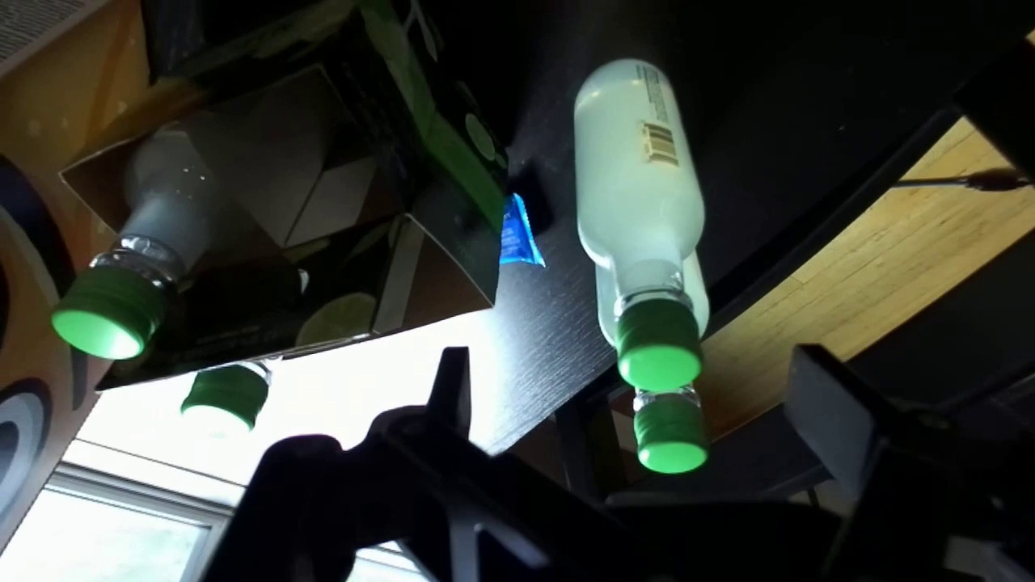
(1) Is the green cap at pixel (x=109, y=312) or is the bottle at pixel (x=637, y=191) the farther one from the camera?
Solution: The bottle is more distant.
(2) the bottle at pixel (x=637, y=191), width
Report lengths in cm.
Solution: About 4.8 centimeters, judging by the image.
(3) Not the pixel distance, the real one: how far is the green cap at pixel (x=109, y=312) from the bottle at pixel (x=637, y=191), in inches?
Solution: Close to 6.8 inches.
